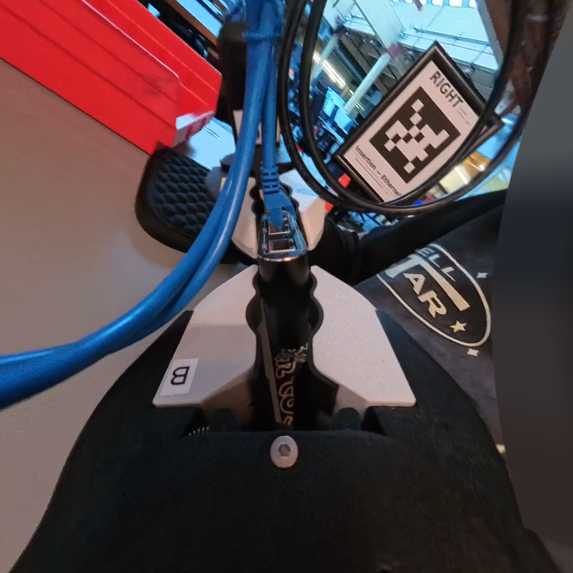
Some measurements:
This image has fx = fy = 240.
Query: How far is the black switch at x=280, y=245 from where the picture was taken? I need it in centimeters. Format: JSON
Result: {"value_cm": 11}
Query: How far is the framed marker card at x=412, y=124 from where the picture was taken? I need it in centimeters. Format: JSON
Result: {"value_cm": 59}
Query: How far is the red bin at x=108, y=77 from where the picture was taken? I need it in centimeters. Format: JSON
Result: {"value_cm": 26}
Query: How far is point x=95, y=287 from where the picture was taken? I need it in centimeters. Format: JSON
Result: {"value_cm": 18}
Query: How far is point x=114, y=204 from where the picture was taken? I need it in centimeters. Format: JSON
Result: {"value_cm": 23}
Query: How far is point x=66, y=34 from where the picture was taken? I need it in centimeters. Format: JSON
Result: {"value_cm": 24}
